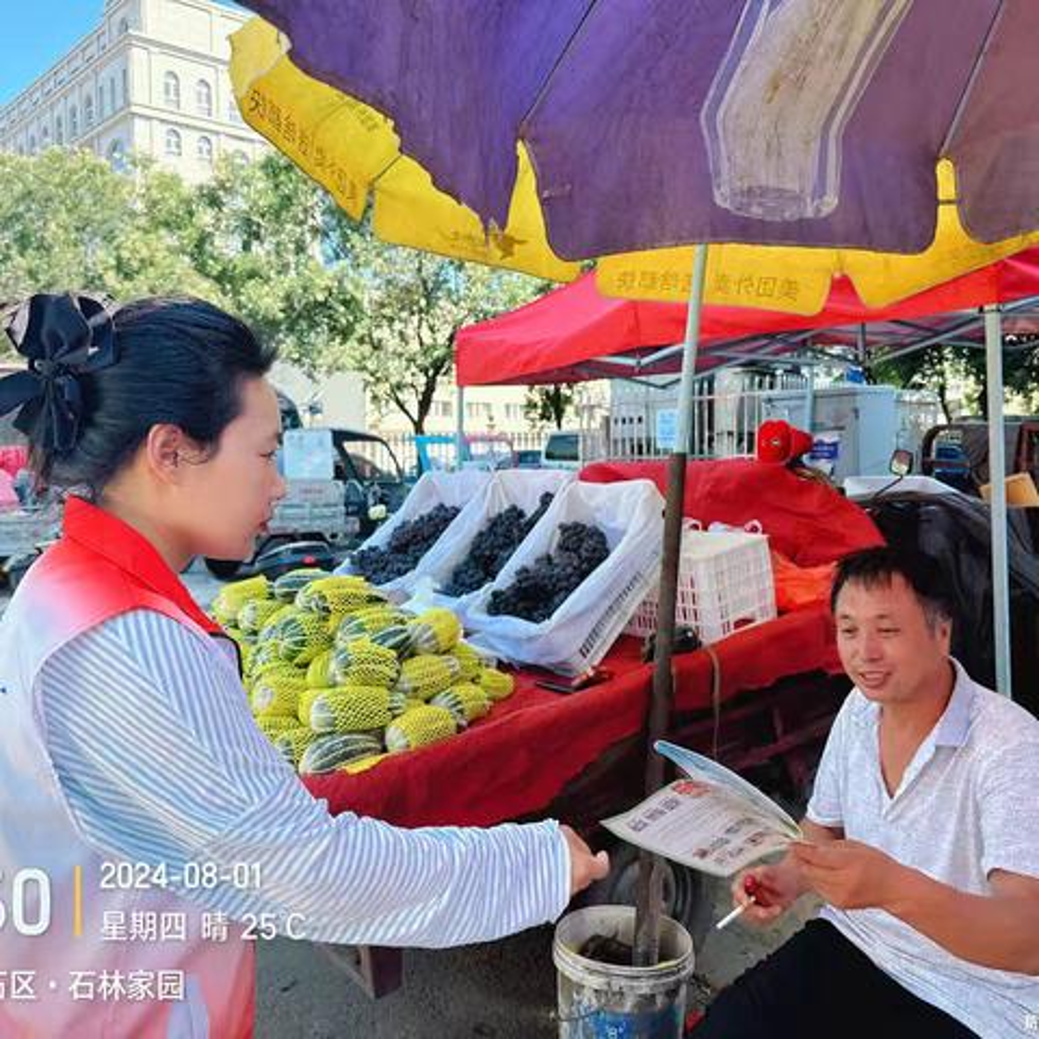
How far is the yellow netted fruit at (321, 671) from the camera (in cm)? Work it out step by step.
Edges: (323, 651), (323, 688)
True span ≈ 10.9 cm
Span in pixels = 688 - 651 = 37 px
Focal length ≈ 830 px
Distance from the camera = focal length · true span / span in pixels = 830 · 10.9 / 37 = 244.5 cm
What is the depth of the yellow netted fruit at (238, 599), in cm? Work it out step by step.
Edges: (213, 616), (264, 577)
True span ≈ 24.9 cm
Span in pixels = √((264 - 213)² + (616 - 577)²) = 64 px
Distance from the camera = focal length · true span / span in pixels = 830 · 24.9 / 64 = 322.9 cm
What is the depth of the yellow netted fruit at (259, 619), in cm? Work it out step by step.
Edges: (279, 601), (244, 637)
True span ≈ 18.1 cm
Span in pixels = √((279 - 244)² + (637 - 601)²) = 50 px
Distance from the camera = focal length · true span / span in pixels = 830 · 18.1 / 50 = 300.5 cm
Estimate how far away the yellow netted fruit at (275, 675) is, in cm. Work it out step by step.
Edges: (246, 676), (305, 671)
True span ≈ 18.1 cm
Span in pixels = √((305 - 246)² + (676 - 671)²) = 59 px
Distance from the camera = focal length · true span / span in pixels = 830 · 18.1 / 59 = 254.6 cm
